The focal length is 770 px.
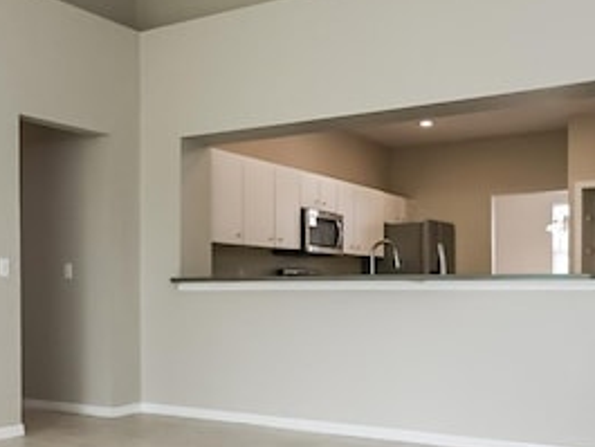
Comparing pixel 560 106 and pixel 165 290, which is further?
pixel 560 106

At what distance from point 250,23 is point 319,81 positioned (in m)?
0.73

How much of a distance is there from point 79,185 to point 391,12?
2.50 metres

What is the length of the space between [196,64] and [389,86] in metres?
1.54

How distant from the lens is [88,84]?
17.7 ft

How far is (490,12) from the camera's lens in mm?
4628

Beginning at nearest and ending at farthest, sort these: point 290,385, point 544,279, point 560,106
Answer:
point 544,279 < point 290,385 < point 560,106

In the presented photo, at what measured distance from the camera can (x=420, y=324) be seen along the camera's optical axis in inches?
187

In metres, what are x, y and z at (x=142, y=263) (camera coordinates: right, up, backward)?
(-1.18, -0.31, -5.78)

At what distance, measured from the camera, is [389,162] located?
10.1 m

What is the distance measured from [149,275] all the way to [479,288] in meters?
2.45

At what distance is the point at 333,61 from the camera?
16.8 ft

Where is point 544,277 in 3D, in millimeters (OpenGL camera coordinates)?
(1326, -301, -4353)

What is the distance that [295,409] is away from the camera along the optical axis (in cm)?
511

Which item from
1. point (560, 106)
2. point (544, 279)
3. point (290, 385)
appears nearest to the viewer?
point (544, 279)

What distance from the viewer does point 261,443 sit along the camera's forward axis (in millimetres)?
4588

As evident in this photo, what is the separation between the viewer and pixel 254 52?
5.44 m

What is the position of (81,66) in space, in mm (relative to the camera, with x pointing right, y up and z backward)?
(-1508, 1090, -5339)

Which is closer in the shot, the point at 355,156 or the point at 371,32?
the point at 371,32

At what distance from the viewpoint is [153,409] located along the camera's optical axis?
566cm

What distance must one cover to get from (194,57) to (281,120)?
93 centimetres

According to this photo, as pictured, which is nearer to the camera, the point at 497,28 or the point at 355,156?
the point at 497,28

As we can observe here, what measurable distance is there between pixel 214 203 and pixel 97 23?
66.2 inches
